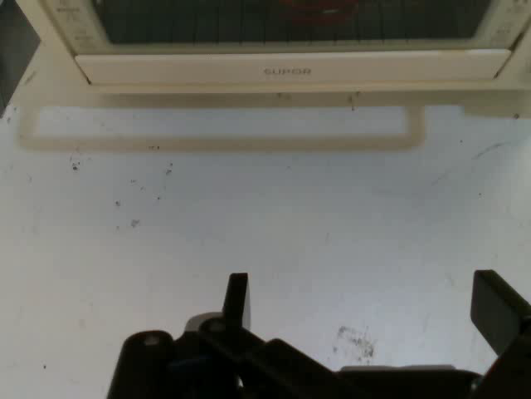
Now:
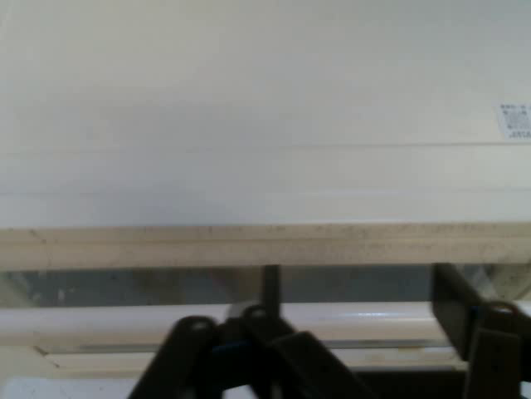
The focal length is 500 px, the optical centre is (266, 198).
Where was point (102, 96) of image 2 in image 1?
out of view
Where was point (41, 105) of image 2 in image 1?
out of view
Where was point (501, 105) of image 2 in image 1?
out of view
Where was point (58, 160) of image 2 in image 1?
out of view
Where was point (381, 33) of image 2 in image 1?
out of view
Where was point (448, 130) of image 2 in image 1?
out of view
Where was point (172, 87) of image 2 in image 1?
out of view
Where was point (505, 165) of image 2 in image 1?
out of view
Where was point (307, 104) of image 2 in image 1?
out of view
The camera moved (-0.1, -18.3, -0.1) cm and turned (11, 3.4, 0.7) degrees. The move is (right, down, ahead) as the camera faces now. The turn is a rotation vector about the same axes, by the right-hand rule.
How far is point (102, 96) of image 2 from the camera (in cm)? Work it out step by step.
Match in image 1: out of view, so can't triangulate
Estimated depth ≈ 34.2 cm
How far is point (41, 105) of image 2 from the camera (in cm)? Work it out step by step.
Match in image 1: out of view, so can't triangulate
Estimated depth ≈ 33.7 cm
